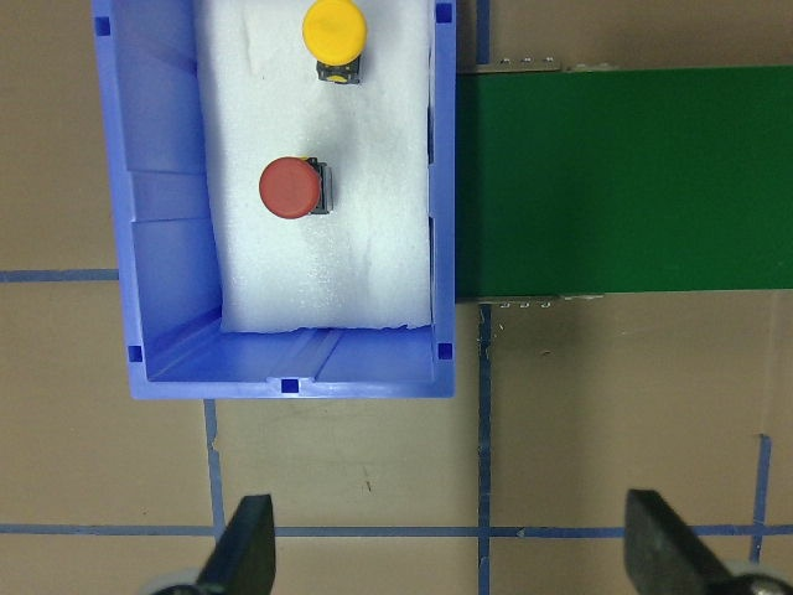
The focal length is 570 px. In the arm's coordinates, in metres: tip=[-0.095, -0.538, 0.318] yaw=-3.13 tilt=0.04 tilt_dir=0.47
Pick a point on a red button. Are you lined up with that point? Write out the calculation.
Red button: pixel (290, 186)
Where the gripper would land: (433, 354)
Offset right in the picture ≈ -0.086 m
Offset up in the picture ≈ 0.103 m
Picture right, in the arm's axes = (cos(yaw), sin(yaw)) = (cos(-3.13), sin(-3.13)) = (-1.000, -0.012)
Picture up, in the arm's axes = (-sin(yaw), cos(yaw)) = (0.012, -1.000)
Move = offset right × picture right + offset up × picture up = -0.086 × (-1.000, -0.012) + 0.103 × (0.012, -1.000) = (0.087, -0.102) m
Goal = tip + move = (-0.095, -0.538) + (0.087, -0.102) = (-0.008, -0.640) m
Length of the move = √(0.087² + (-0.102)²) = 0.134 m
Lined up (within 0.02 m)? 0.134 ≥ 0.02, so no
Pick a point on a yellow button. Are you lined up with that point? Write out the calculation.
Yellow button: pixel (335, 24)
Where the gripper would land: (433, 354)
Offset right in the picture ≈ -0.054 m
Offset up in the picture ≈ 0.198 m
Picture right, in the arm's axes = (cos(yaw), sin(yaw)) = (cos(-3.13), sin(-3.13)) = (-1.000, -0.012)
Picture up, in the arm's axes = (-sin(yaw), cos(yaw)) = (0.012, -1.000)
Move = offset right × picture right + offset up × picture up = -0.054 × (-1.000, -0.012) + 0.198 × (0.012, -1.000) = (0.056, -0.197) m
Goal = tip + move = (-0.095, -0.538) + (0.056, -0.197) = (-0.039, -0.735) m
Length of the move = √(0.056² + (-0.197)²) = 0.205 m
Lined up (within 0.02 m)? 0.205 ≥ 0.02, so no
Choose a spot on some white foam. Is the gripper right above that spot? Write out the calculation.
White foam: pixel (348, 267)
Where the gripper would land: (433, 354)
Offset right in the picture ≈ -0.062 m
Offset up in the picture ≈ 0.047 m
Picture right, in the arm's axes = (cos(yaw), sin(yaw)) = (cos(-3.13), sin(-3.13)) = (-1.000, -0.012)
Picture up, in the arm's axes = (-sin(yaw), cos(yaw)) = (0.012, -1.000)
Move = offset right × picture right + offset up × picture up = -0.062 × (-1.000, -0.012) + 0.047 × (0.012, -1.000) = (0.063, -0.046) m
Goal = tip + move = (-0.095, -0.538) + (0.063, -0.046) = (-0.032, -0.584) m
Length of the move = √(0.063² + (-0.046)²) = 0.078 m
Lined up (within 0.02 m)? 0.078 ≥ 0.02, so no
